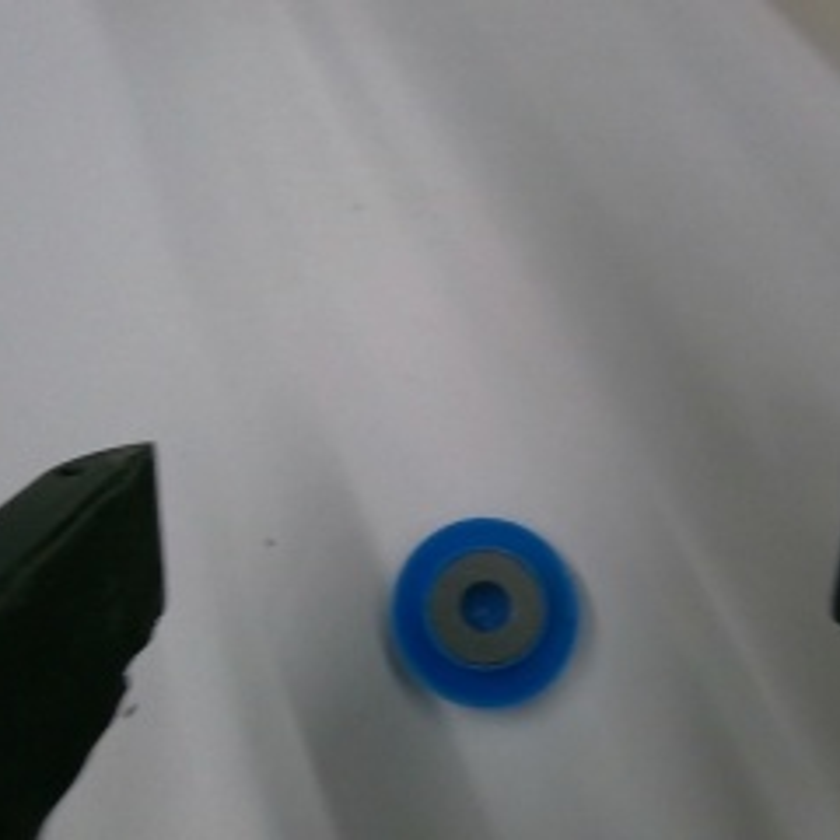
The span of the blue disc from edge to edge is 28 mm.
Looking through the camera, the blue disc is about 121 mm away.
